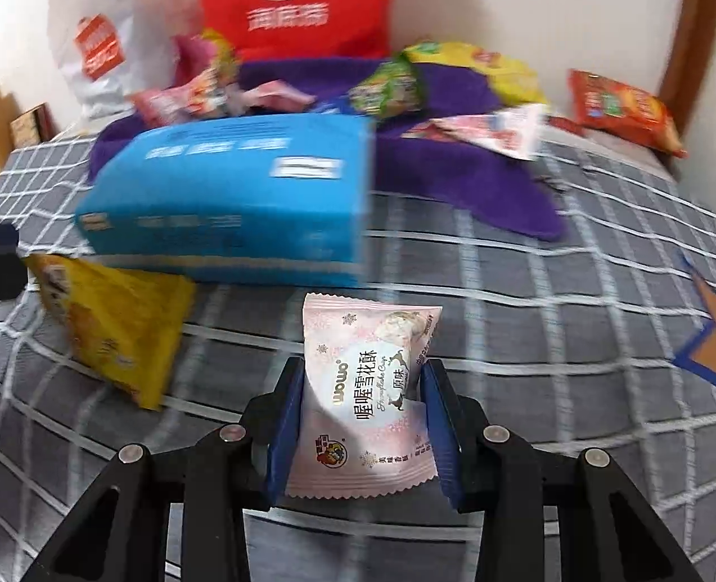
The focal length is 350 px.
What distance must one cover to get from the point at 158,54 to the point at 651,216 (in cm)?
57.7

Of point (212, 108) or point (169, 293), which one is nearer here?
point (169, 293)

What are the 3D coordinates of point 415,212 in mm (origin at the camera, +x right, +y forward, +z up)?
(36, 208, 48)

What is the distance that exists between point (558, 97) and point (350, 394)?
529 millimetres

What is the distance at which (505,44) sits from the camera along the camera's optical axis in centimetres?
36.9

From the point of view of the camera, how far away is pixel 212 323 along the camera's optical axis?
0.159 m

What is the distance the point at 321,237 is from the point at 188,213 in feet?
0.193

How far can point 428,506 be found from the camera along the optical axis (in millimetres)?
106

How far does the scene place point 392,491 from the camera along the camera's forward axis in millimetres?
97

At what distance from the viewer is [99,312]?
119mm

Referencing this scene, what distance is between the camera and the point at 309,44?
32.3 cm

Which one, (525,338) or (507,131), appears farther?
(507,131)

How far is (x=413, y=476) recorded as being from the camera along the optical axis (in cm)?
9.9

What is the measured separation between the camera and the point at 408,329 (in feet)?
0.390

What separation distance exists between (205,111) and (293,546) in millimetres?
272

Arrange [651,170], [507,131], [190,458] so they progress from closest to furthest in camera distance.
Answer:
1. [190,458]
2. [507,131]
3. [651,170]

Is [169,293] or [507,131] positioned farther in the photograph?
[507,131]

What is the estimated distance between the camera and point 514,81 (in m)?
0.321

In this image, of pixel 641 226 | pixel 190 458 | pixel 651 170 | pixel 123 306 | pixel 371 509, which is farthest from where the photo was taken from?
pixel 651 170

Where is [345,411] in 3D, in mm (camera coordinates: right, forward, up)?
(-4, 102, -37)

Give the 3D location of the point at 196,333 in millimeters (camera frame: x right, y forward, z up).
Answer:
(-78, 155, -21)

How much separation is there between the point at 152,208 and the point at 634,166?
409 mm

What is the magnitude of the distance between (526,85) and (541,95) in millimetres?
23
